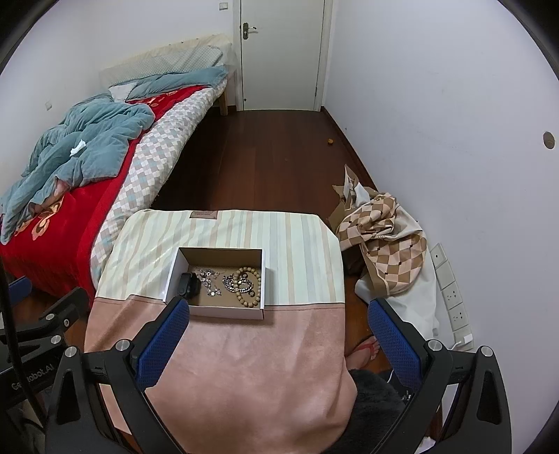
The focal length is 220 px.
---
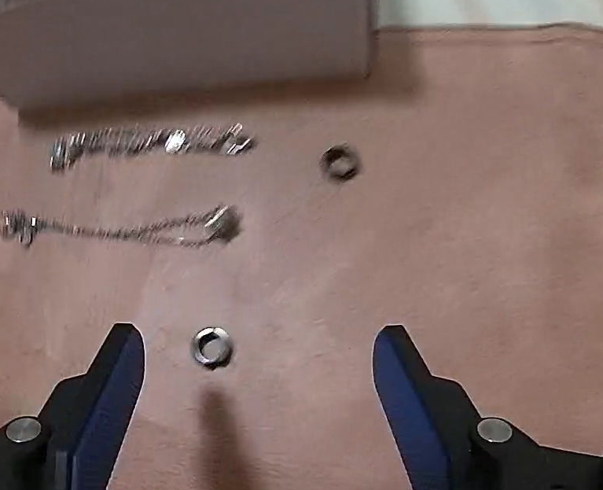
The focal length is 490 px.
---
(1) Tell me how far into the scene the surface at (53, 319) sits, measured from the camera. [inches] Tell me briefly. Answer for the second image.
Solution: 6.7 inches or so.
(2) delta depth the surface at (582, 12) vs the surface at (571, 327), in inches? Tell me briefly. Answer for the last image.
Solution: Something like 2.0 inches.
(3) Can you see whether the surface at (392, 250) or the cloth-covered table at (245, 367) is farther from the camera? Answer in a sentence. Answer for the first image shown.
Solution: The more distant is the surface at (392, 250).
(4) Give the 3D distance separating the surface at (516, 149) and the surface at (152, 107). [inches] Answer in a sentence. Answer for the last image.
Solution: They're about 6.2 inches apart.
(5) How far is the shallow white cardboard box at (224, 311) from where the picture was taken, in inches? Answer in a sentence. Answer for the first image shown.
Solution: It's roughly 14.0 inches from the lens.
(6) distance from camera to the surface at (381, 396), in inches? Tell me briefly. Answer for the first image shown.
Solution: Approximately 12.5 inches.
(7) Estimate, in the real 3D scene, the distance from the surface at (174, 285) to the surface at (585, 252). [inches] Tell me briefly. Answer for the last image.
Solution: About 6.0 inches, straight-line.
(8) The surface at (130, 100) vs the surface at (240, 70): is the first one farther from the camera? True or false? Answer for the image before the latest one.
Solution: False.
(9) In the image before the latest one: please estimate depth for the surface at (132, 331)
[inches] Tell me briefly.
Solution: Maybe 13.8 inches.
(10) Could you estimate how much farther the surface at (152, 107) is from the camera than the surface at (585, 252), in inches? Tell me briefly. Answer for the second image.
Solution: Approximately 1.7 inches.
